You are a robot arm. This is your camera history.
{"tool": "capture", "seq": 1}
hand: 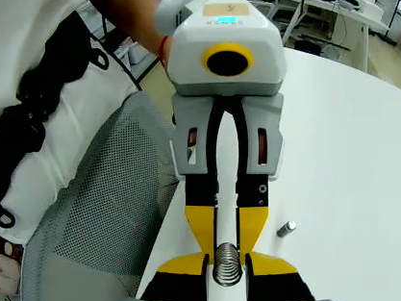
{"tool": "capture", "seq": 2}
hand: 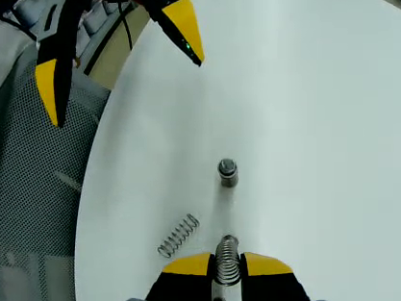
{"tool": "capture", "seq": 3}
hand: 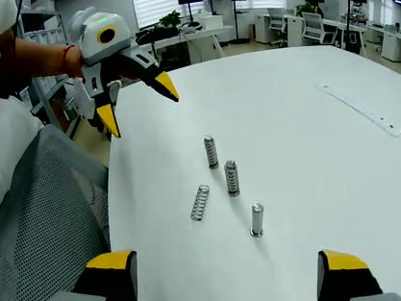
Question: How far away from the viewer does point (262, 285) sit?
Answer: 0.175 metres

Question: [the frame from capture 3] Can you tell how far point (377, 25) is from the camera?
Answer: 3.491 metres

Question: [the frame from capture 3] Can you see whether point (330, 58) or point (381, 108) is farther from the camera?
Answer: point (330, 58)

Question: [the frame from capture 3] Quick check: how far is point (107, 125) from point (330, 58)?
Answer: 0.945 metres

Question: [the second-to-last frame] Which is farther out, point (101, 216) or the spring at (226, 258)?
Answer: point (101, 216)

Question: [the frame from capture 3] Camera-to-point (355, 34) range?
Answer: 2.607 metres

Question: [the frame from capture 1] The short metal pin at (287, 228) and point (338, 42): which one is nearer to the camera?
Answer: the short metal pin at (287, 228)

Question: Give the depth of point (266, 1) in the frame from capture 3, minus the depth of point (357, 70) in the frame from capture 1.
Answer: 3.447 metres

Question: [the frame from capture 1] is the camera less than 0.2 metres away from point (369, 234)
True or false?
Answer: false

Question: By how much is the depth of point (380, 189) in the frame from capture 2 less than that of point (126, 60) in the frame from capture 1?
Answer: 1.395 metres

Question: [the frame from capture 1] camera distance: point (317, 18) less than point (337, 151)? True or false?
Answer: false

